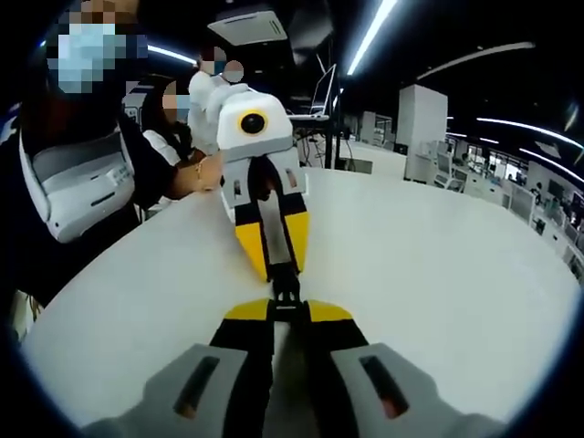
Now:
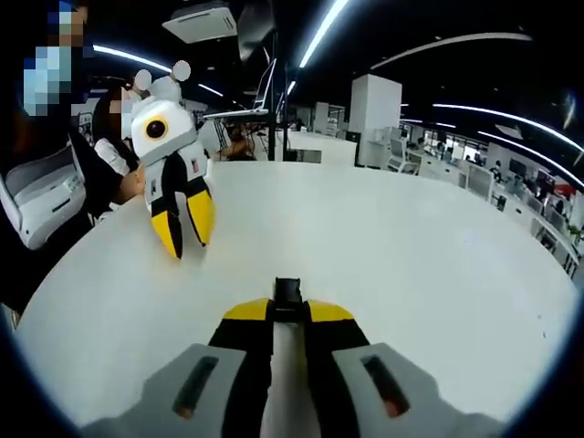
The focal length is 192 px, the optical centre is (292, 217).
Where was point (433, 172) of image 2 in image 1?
[478, 191]
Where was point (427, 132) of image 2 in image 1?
[471, 147]
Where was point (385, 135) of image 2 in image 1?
[432, 149]
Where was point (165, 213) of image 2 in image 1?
[257, 225]
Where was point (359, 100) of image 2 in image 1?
[407, 111]
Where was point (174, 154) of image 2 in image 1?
[263, 157]
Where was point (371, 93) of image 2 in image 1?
[418, 104]
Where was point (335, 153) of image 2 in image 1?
[385, 165]
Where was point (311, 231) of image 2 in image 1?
[401, 254]
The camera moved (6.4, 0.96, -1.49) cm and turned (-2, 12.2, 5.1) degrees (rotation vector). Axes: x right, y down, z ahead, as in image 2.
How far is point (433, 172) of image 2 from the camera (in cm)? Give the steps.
Match in image 1: (478, 191)
Lens distortion: too large to triangulate
Estimated depth ≈ 215.6 cm
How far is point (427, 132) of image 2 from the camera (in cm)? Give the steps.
Match in image 1: (471, 147)
Lens distortion: too large to triangulate
Estimated depth ≈ 397.8 cm
